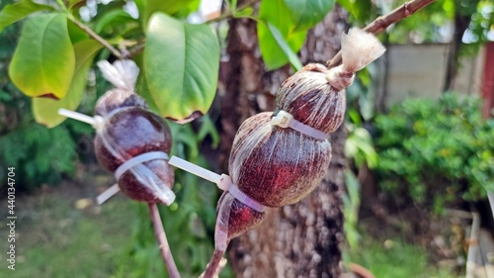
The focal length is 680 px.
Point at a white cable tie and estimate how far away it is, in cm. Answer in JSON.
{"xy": [217, 180], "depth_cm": 37.9}
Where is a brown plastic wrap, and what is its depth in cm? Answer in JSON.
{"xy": [132, 138], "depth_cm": 42.3}
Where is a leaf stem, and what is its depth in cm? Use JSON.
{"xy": [96, 37], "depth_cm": 45.3}
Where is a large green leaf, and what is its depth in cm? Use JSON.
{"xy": [181, 66], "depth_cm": 38.8}
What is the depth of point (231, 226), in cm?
37.3
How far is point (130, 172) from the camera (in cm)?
42.2
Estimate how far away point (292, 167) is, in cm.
36.3
